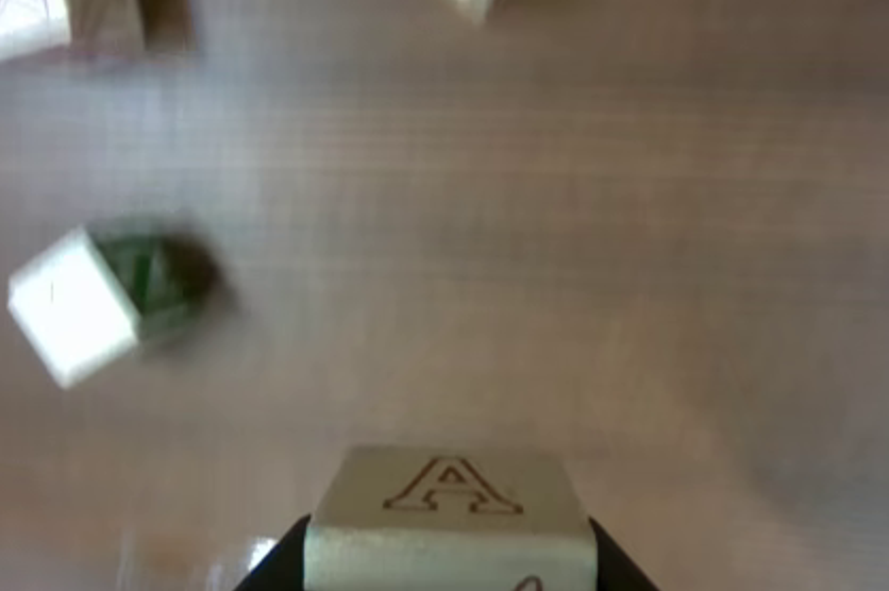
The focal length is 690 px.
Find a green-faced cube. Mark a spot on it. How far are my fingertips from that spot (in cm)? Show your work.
Where the fingertips would meet: at (447, 548), depth: about 9.5 cm
Green-faced cube: at (103, 296), depth: about 17.7 cm
Forward = object depth - fingertip depth = 17.7 - 9.5 = 8.2 cm
Right of the fingertips: about -8.9 cm
Down from the fingertips: about -3.5 cm
Straight-line distance = sqrt(forward^2 + right^2 + down^2) = sqrt(8.2^2 + (-8.9)^2 + (-3.5)^2) = 12.6 cm
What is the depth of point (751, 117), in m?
0.170
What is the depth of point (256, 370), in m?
0.207
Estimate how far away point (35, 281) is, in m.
0.180
